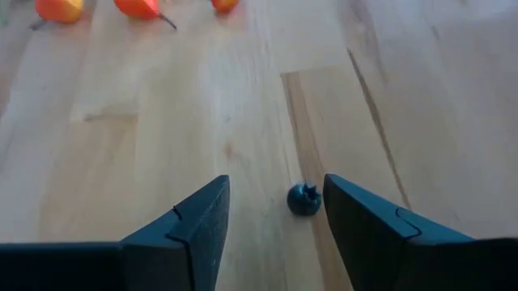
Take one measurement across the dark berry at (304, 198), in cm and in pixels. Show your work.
True size ≈ 1.5 cm
Edges: (304, 183), (304, 216)
Size in pixels = 216 - 183 = 33 px
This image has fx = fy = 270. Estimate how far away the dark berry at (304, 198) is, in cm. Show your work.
Depth = focal length · true size / size in pixels = 270 · 1.5 / 33 = 12.3 cm
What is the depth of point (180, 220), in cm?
6.8
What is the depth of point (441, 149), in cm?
13.0
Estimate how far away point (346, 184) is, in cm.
9.6
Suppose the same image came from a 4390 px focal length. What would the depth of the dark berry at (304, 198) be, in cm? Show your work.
Depth = focal length · true size / size in pixels = 4390 · 1.5 / 33 = 199.5 cm
